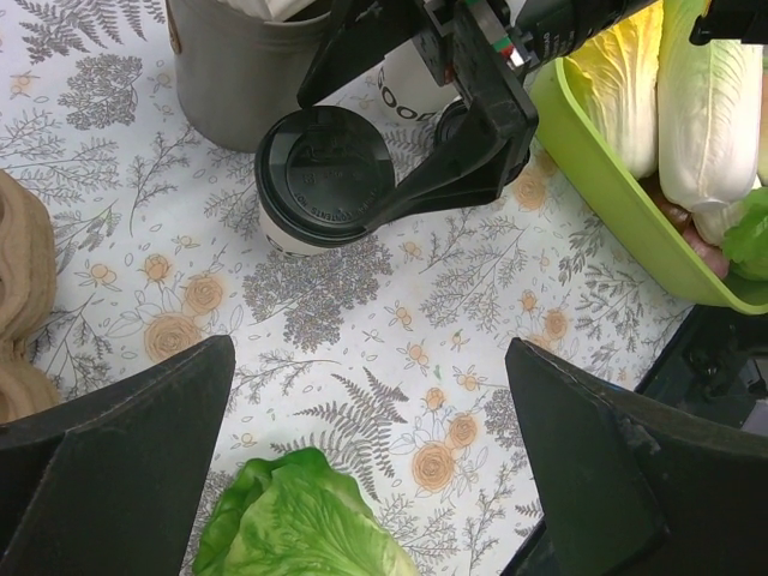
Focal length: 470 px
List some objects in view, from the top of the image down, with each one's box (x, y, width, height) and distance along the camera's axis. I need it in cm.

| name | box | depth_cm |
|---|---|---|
| gray canister | [168, 0, 162, 152] | 29.2 |
| napa cabbage | [658, 0, 105, 214] | 39.8 |
| napa cabbage | [563, 1, 101, 179] | 43.7 |
| green plastic basket | [530, 60, 238, 256] | 44.9 |
| green lettuce | [192, 448, 227, 128] | 28.2 |

